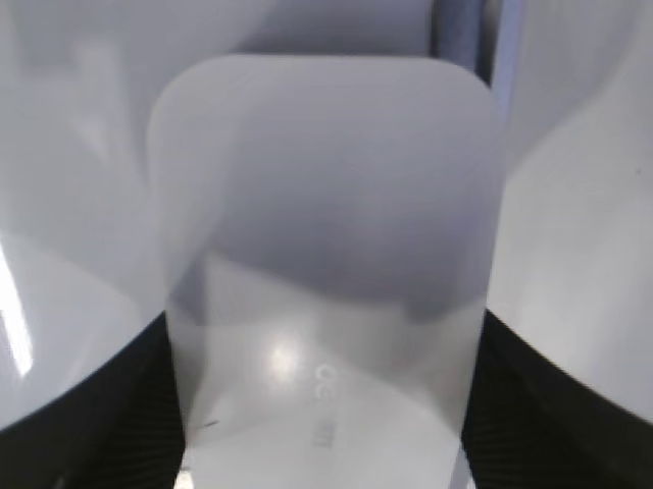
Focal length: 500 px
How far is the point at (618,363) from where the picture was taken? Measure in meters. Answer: 0.174 m
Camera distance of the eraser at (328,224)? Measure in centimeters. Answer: 9.1 cm
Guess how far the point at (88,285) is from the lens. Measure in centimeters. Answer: 14.9 cm
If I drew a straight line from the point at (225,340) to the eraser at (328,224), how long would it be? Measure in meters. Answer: 0.030 m
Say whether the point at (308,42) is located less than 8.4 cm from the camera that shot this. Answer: no
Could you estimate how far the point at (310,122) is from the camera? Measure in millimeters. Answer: 87 mm
